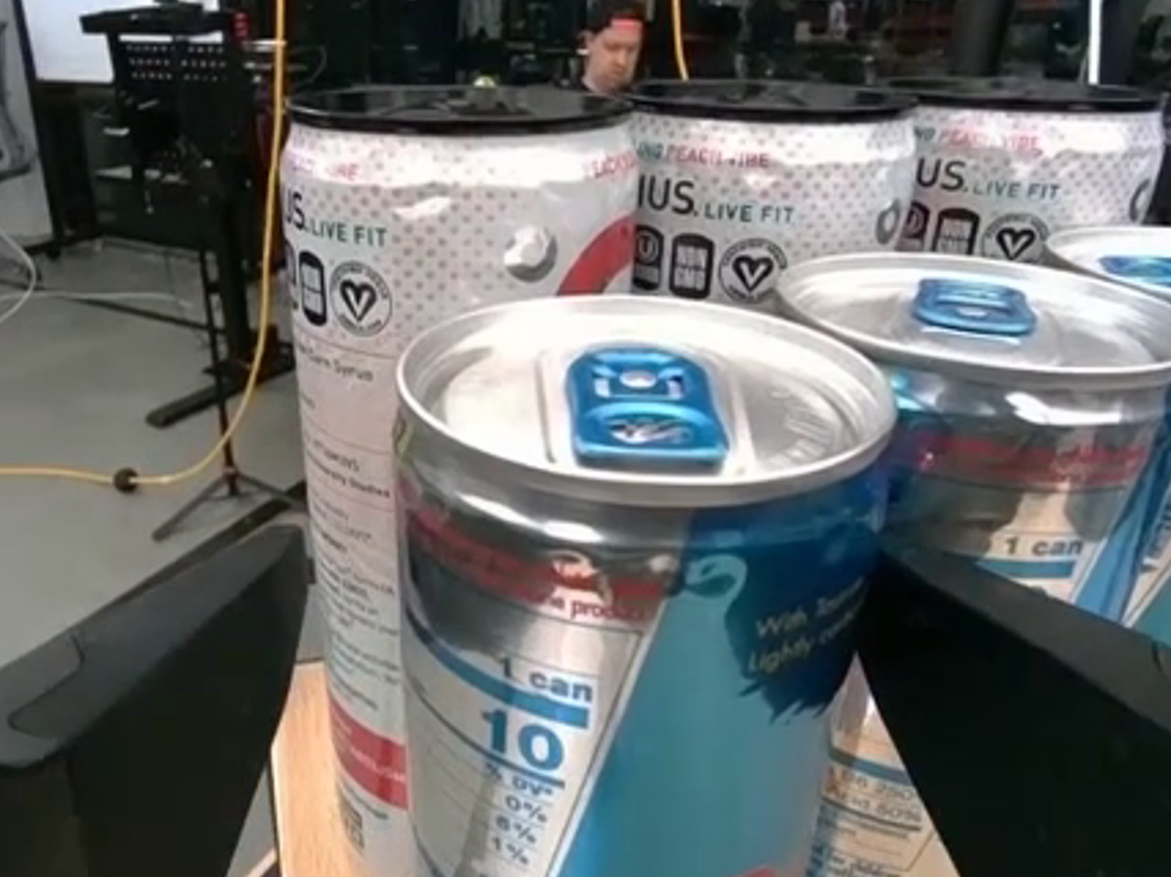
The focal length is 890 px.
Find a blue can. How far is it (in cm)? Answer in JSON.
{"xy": [643, 623], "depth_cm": 7.9}
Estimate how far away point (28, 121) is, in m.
3.958
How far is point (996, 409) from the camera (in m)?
0.100
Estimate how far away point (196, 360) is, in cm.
315.3
